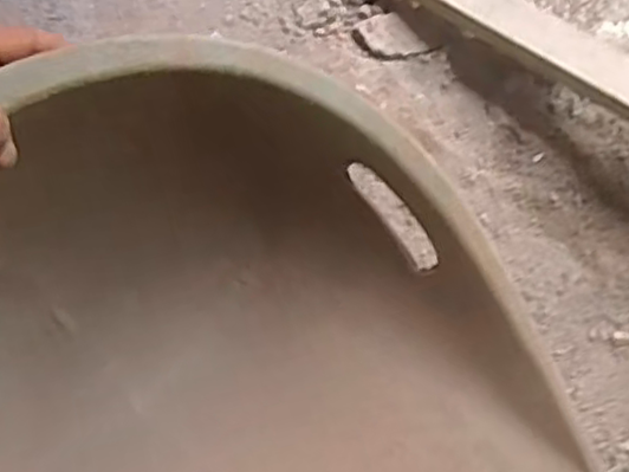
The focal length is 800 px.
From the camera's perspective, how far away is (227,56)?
1.382 feet

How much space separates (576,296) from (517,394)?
102 millimetres

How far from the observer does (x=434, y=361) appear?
0.518m

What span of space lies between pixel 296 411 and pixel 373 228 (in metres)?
0.128

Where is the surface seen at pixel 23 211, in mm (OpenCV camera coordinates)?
(-170, -15, 475)

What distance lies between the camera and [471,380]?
0.514 meters

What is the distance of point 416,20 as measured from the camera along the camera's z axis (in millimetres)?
627

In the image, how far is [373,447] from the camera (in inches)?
20.23

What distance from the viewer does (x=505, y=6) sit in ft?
1.972

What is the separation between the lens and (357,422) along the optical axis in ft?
1.698

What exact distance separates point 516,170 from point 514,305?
0.146m

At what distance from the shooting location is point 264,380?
52.6 cm

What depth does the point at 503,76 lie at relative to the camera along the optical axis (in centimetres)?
61.7

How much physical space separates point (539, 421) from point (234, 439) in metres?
0.193

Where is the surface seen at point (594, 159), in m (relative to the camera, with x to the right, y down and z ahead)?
(0.213, -0.059, 0.602)

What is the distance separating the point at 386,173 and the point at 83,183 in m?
0.177

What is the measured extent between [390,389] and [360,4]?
1.019 ft

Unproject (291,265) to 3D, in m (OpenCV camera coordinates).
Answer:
(-0.014, 0.018, 0.516)
